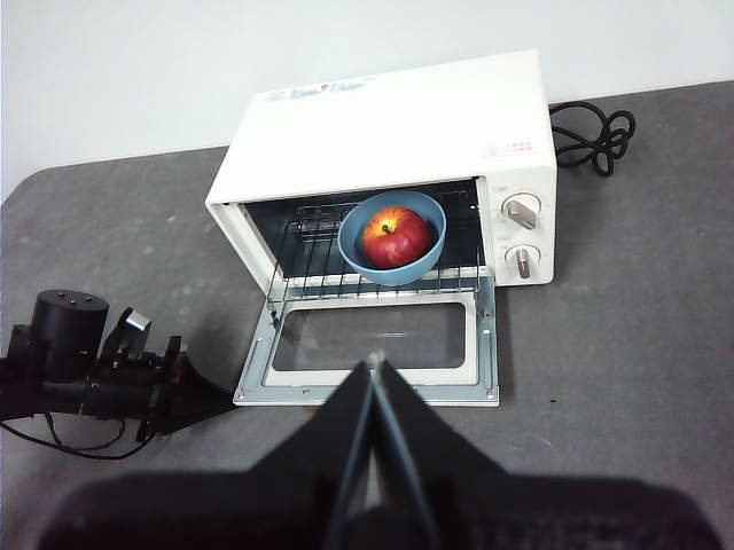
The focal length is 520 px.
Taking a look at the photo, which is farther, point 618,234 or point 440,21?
point 440,21

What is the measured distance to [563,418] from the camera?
0.526 meters

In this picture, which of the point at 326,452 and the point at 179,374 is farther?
the point at 179,374

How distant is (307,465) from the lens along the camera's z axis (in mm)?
80

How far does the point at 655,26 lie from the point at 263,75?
60.3cm

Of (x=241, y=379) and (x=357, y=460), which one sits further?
(x=241, y=379)

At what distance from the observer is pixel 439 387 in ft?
1.785

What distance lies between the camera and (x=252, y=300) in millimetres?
720

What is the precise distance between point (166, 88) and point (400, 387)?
0.950m

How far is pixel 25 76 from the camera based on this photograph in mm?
925

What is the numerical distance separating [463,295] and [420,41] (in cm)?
43.1

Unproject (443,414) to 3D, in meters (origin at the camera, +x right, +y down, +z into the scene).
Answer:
(0.072, 0.152, 0.559)

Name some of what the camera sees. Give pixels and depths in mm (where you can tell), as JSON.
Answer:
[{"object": "apple", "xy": [398, 235], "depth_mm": 532}, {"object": "black cable", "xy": [602, 142]}, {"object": "blue bowl", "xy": [390, 276], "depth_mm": 531}, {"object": "oven", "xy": [390, 127], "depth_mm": 554}]

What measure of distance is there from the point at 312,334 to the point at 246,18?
50.6 cm

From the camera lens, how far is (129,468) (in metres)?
0.597

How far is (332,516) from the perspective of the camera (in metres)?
0.071

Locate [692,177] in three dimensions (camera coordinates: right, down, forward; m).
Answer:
(0.417, -0.128, 0.686)

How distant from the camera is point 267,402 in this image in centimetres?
57.2
